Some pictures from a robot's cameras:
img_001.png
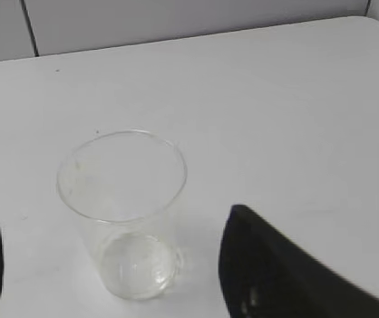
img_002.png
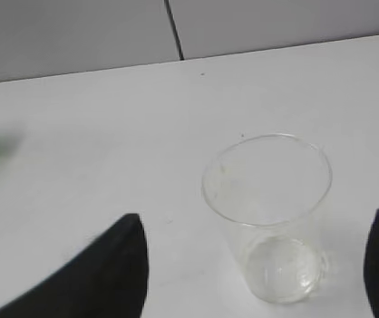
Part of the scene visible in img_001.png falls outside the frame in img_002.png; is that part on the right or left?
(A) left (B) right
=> (B) right
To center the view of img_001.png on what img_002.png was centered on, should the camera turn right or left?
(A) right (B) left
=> (B) left
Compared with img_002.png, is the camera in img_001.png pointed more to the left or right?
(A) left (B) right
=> (B) right
